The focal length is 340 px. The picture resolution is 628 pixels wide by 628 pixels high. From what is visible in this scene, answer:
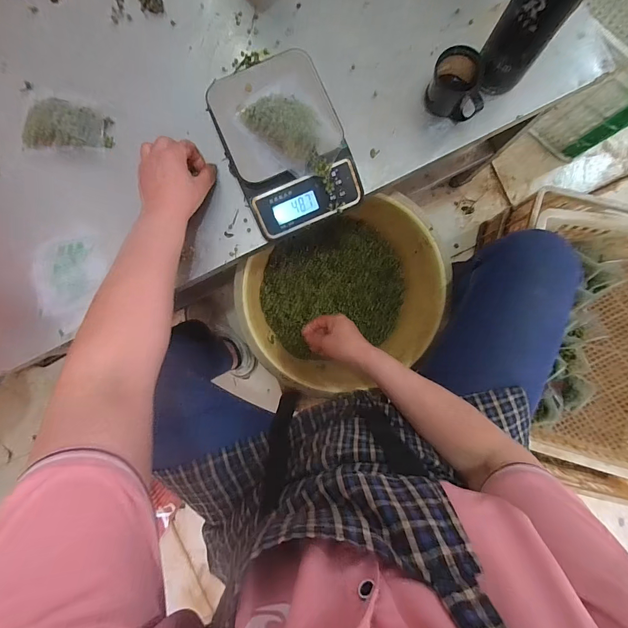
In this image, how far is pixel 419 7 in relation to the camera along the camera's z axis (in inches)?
19.76

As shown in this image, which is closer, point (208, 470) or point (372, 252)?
point (208, 470)

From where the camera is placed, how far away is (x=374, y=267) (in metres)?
0.699

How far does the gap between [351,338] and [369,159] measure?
0.263m

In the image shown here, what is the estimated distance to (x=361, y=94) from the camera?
0.494 meters

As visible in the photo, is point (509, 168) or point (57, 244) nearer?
point (57, 244)

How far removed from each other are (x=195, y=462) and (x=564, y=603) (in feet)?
1.291

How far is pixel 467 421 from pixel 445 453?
50mm

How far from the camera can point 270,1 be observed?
1.648 feet

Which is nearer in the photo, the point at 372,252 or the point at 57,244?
the point at 57,244

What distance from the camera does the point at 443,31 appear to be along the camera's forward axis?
497 millimetres

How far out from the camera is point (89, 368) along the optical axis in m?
0.302

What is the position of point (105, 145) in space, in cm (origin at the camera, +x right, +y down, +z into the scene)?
(-30.5, -24.6, 49.5)

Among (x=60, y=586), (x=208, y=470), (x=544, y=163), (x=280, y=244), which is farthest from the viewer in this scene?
(x=544, y=163)

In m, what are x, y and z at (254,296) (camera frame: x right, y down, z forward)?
(-0.110, -0.032, 0.627)

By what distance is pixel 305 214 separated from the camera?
0.468 meters

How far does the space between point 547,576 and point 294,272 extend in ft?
1.776

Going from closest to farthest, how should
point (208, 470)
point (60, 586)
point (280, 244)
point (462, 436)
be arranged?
1. point (60, 586)
2. point (462, 436)
3. point (208, 470)
4. point (280, 244)

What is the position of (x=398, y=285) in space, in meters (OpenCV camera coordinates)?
(0.179, -0.059, 0.715)

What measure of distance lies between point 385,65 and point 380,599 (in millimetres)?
613

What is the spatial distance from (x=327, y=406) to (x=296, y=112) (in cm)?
39.9

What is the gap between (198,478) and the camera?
452mm

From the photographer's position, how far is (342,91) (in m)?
0.495
